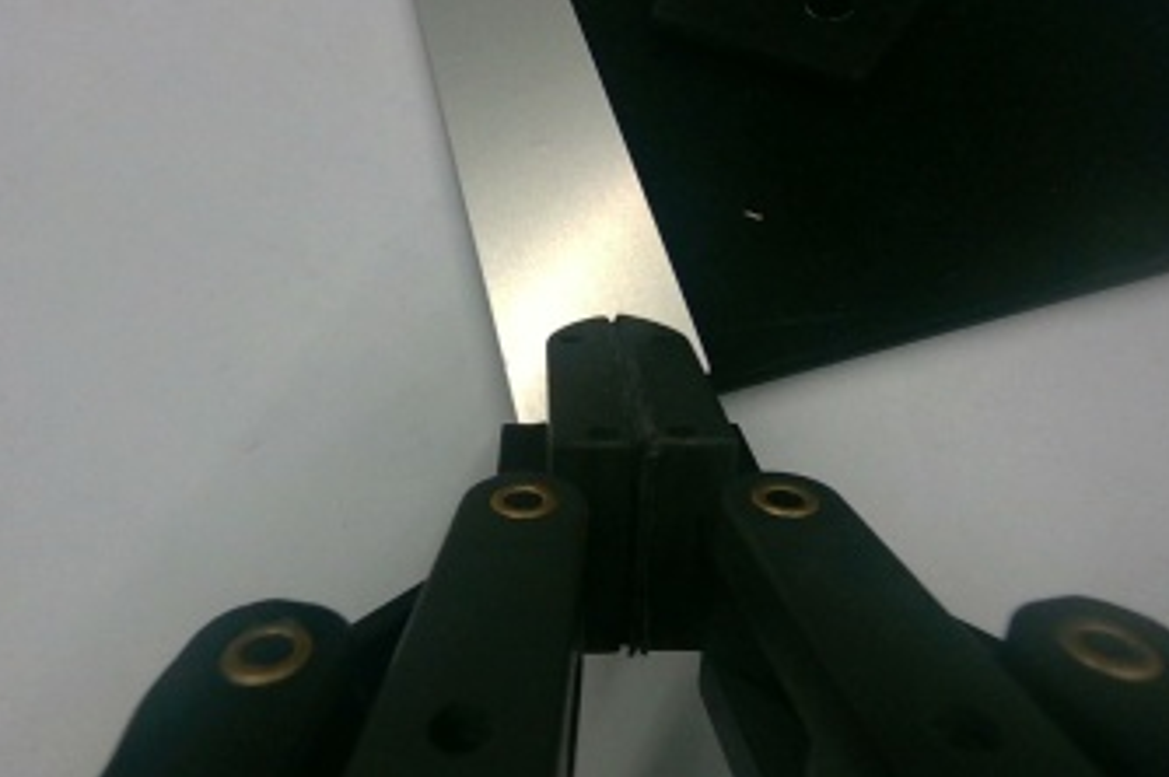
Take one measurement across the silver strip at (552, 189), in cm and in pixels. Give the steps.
Actual size ~ 2.8 cm
Edges: (467, 211), (630, 171)
Apparent size = sqrt((630 - 467)**2 + (211 - 171)**2) = 168 px
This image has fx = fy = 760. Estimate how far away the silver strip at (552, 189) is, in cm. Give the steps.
Distance = focal length * actual size / apparent size = 760 * 2.8 / 168 = 12.7 cm
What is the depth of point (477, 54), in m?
0.144
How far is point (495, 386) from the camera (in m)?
0.116
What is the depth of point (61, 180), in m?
0.147
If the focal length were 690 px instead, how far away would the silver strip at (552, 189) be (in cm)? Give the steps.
Distance = focal length * actual size / apparent size = 690 * 2.8 / 168 = 11.5 cm
